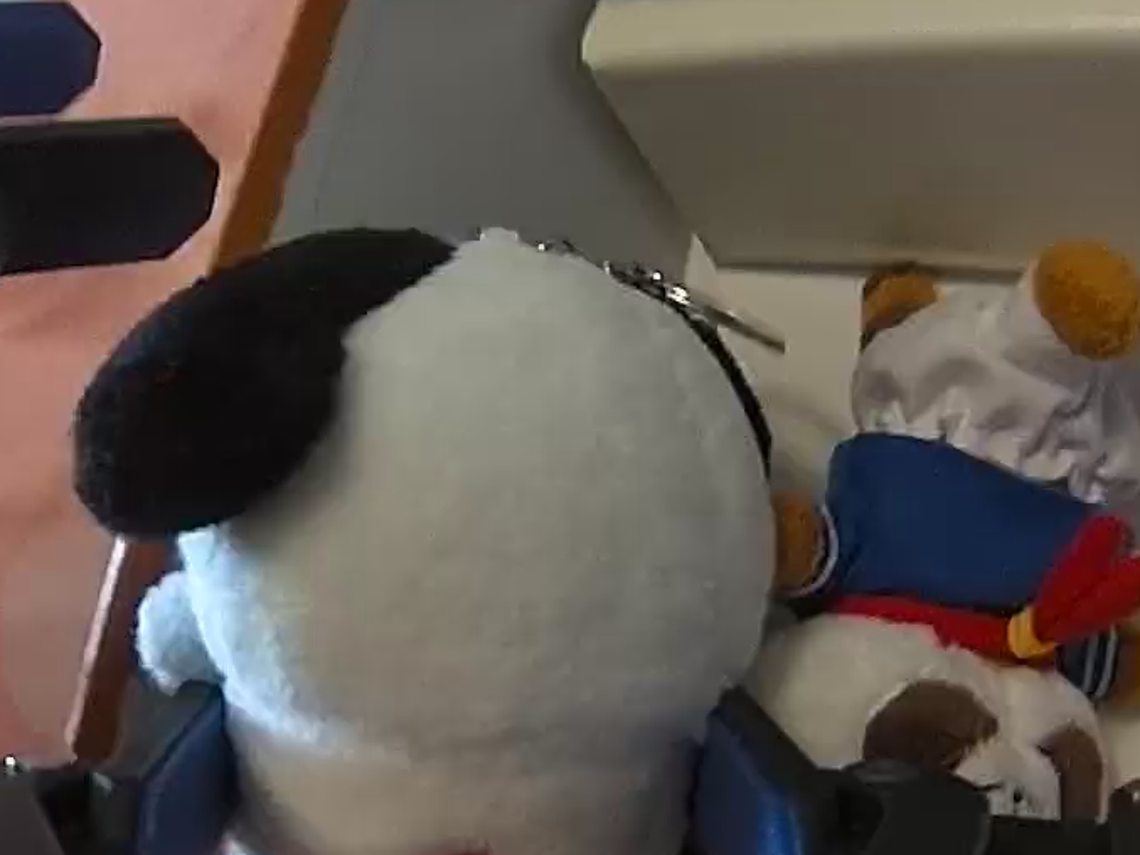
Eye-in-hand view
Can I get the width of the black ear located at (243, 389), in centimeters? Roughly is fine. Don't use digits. two centimetres
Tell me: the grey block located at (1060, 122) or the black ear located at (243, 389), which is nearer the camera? the black ear
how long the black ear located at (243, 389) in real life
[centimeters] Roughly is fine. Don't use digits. four centimetres
